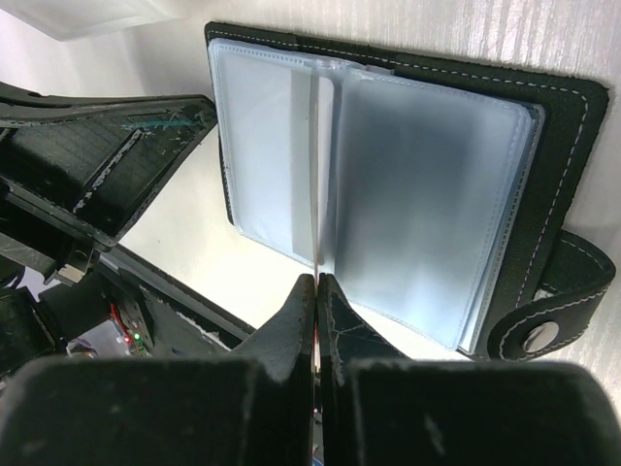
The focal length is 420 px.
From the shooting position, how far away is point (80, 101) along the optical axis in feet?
0.632

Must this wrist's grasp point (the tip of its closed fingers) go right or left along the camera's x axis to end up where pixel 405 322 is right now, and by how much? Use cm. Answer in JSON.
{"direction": "right", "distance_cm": 3.6}

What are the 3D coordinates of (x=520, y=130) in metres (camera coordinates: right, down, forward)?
(0.055, -0.027, 0.109)

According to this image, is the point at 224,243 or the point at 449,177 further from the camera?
the point at 224,243

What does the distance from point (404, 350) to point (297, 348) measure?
4.76 inches

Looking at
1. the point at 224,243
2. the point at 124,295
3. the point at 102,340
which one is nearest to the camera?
the point at 224,243

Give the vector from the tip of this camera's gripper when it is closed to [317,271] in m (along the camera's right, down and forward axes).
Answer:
(0.001, 0.000, 0.041)

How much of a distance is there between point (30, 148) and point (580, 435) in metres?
0.212

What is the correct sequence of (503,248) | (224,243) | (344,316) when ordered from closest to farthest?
(344,316) → (503,248) → (224,243)

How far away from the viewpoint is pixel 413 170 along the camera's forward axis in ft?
0.445

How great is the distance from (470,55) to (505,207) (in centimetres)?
4.4

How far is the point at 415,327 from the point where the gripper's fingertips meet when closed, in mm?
46

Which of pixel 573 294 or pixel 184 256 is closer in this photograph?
pixel 573 294

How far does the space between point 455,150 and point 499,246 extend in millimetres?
32

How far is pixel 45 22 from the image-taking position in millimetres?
209

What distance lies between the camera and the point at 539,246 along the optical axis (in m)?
0.120

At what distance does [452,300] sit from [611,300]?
47mm

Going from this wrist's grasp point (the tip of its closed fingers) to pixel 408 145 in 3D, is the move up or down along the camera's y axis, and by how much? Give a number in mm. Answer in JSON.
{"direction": "up", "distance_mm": 45}

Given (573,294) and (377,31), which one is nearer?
(573,294)

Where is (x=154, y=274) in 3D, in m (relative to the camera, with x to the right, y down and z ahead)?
(-0.143, 0.038, 0.388)

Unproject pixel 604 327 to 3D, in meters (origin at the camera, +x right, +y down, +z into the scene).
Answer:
(0.087, 0.028, 0.121)

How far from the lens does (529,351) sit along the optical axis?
10.9 cm

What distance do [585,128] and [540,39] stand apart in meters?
0.025

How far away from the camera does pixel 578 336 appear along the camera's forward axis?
0.113 m

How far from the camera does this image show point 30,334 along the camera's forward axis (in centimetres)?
41.3

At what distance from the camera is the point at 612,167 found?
0.337ft

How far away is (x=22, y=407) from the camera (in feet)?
0.106
